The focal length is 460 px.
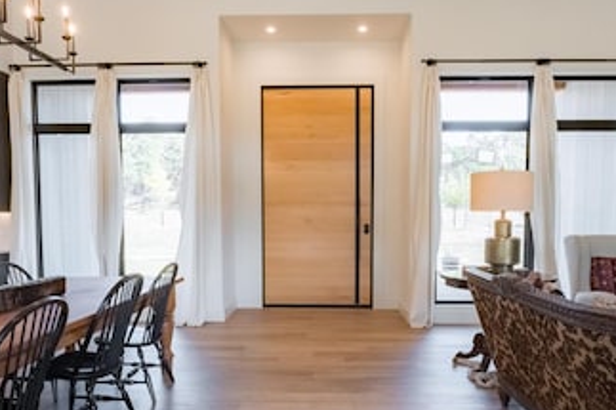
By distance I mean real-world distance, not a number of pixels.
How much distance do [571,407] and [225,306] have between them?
13.3ft

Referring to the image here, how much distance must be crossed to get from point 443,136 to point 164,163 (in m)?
3.26

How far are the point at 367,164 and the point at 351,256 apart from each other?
1173mm

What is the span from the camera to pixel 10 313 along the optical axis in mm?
2452

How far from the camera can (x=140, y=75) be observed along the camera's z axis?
5.36 metres

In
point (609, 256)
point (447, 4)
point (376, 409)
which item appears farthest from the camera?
point (447, 4)

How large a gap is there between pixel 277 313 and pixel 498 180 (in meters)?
3.07

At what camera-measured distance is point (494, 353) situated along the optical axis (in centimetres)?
275

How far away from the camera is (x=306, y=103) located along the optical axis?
19.5ft

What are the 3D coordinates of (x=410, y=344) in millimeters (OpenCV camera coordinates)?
(988, 1349, 4310)

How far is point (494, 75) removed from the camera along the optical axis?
5212 mm

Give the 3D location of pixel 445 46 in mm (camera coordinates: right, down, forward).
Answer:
(1491, -1680, 5159)

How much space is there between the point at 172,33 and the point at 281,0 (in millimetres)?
1249

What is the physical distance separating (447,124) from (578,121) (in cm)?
141

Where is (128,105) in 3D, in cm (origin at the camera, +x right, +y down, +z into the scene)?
(-208, -112, 555)

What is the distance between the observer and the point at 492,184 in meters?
3.74

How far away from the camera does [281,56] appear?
5.99m

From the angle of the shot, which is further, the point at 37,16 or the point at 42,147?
the point at 42,147

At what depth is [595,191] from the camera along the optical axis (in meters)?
5.10

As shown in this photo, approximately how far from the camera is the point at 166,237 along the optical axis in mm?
5554

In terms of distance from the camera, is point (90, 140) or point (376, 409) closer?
point (376, 409)

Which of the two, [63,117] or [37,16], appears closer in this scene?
[37,16]

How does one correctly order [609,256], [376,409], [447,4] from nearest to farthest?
[376,409] → [609,256] → [447,4]
